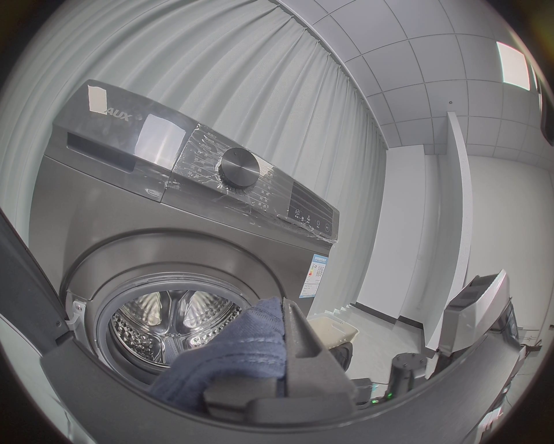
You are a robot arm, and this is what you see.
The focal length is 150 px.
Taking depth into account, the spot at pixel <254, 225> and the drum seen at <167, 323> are 21 inches apart.
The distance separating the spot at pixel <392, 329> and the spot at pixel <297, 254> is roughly 87 inches.
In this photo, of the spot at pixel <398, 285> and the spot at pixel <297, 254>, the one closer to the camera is the spot at pixel <297, 254>.
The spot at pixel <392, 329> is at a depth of 53 inches.
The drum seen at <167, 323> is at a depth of 16 inches.
